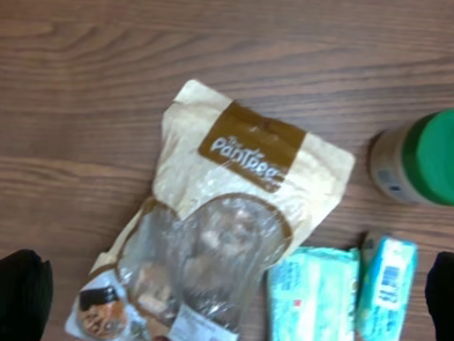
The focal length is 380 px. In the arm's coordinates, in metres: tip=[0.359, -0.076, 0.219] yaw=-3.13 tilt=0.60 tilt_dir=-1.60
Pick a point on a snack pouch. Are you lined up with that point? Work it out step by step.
Snack pouch: pixel (252, 178)
Spot straight below the gripper: (216, 222)
Error right in the picture ≈ 0.026 m
Error up in the picture ≈ 0.033 m
Picture right, in the arm's axes = (cos(yaw), sin(yaw)) = (cos(-3.13), sin(-3.13)) = (-1.000, -0.012)
Picture up, in the arm's axes = (-sin(yaw), cos(yaw)) = (0.012, -1.000)
Move = error right * picture right + error up * picture up = 0.026 * (-1.000, -0.012) + 0.033 * (0.012, -1.000) = (-0.026, -0.033) m
New position = tip + move = (0.359, -0.076) + (-0.026, -0.033) = (0.333, -0.109) m
Distance to move = sqrt((-0.026)^2 + (-0.033)^2) = 0.042 m
Lined up (within 0.02 m)? 0.042 >= 0.02, so no
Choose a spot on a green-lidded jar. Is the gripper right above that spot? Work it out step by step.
Green-lidded jar: pixel (441, 158)
Spot straight below the gripper: (216, 222)
Error right in the picture ≈ 0.147 m
Error up in the picture ≈ 0.045 m
Picture right, in the arm's axes = (cos(yaw), sin(yaw)) = (cos(-3.13), sin(-3.13)) = (-1.000, -0.012)
Picture up, in the arm's axes = (-sin(yaw), cos(yaw)) = (0.012, -1.000)
Move = error right * picture right + error up * picture up = 0.147 * (-1.000, -0.012) + 0.045 * (0.012, -1.000) = (-0.146, -0.047) m
New position = tip + move = (0.359, -0.076) + (-0.146, -0.047) = (0.213, -0.123) m
Distance to move = sqrt((-0.146)^2 + (-0.047)^2) = 0.153 m
Lined up (within 0.02 m)? 0.153 >= 0.02, so no
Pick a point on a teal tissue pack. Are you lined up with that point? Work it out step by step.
Teal tissue pack: pixel (388, 253)
Spot straight below the gripper: (216, 222)
Error right in the picture ≈ 0.125 m
Error up in the picture ≈ -0.020 m
Picture right, in the arm's axes = (cos(yaw), sin(yaw)) = (cos(-3.13), sin(-3.13)) = (-1.000, -0.012)
Picture up, in the arm's axes = (-sin(yaw), cos(yaw)) = (0.012, -1.000)
Move = error right * picture right + error up * picture up = 0.125 * (-1.000, -0.012) + (-0.020) * (0.012, -1.000) = (-0.125, 0.018) m
New position = tip + move = (0.359, -0.076) + (-0.125, 0.018) = (0.234, -0.058) m
Distance to move = sqrt((-0.125)^2 + 0.018^2) = 0.126 m
Lined up (within 0.02 m)? 0.126 >= 0.02, so no
